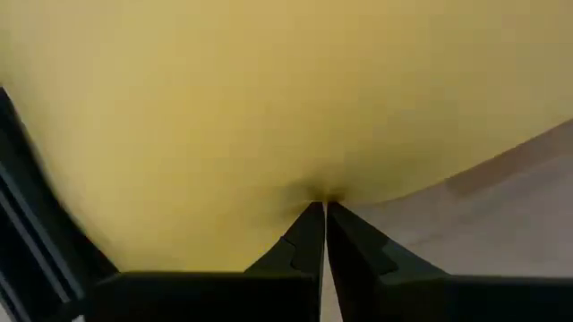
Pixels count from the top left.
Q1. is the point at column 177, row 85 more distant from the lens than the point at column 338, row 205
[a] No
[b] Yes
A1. [b]

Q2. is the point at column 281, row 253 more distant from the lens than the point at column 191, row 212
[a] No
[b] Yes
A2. [a]

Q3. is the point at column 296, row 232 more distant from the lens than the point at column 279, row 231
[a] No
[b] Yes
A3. [a]

